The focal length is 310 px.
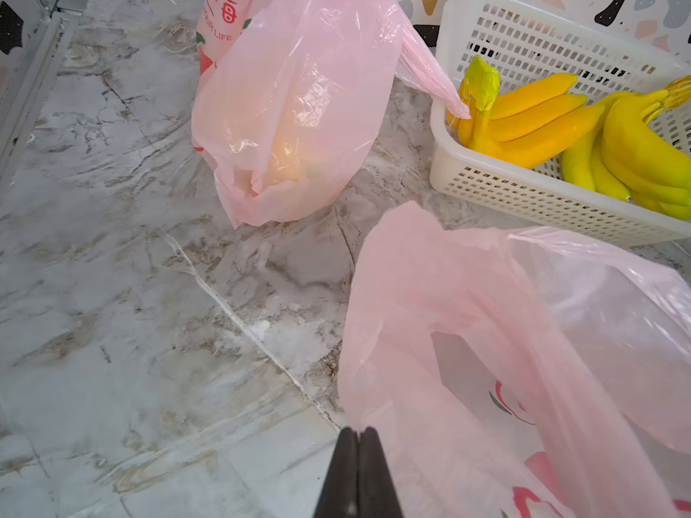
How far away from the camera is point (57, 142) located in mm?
344

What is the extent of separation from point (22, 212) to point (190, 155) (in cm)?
15.7

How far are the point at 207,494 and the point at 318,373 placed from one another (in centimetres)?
12.4

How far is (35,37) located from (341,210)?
44.0 centimetres

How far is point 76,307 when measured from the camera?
0.291 meters

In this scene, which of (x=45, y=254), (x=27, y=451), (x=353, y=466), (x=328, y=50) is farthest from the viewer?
(x=45, y=254)

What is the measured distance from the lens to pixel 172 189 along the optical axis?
13.48 inches

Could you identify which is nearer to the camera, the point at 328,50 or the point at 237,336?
the point at 328,50

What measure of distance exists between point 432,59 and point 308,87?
0.104m

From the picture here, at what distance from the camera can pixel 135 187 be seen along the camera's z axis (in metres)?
0.337

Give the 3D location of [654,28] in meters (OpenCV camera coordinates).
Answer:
(0.478, -0.333, 0.464)

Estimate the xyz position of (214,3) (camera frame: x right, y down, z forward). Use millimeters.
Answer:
(-107, -197, 268)

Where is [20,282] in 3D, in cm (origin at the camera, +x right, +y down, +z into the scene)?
(-29.0, 1.9, 29.3)

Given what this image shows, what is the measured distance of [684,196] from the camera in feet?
1.021

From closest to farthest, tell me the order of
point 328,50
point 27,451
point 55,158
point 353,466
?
point 353,466, point 328,50, point 27,451, point 55,158

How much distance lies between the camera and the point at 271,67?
22.1cm

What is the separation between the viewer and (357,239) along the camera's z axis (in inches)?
13.86

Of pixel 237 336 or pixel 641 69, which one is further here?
pixel 641 69

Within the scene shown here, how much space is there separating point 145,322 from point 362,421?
267 millimetres

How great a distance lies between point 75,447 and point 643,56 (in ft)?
2.429

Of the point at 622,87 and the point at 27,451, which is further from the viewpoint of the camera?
the point at 622,87

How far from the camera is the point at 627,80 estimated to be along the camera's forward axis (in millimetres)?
424

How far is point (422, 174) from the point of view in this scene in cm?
39.8
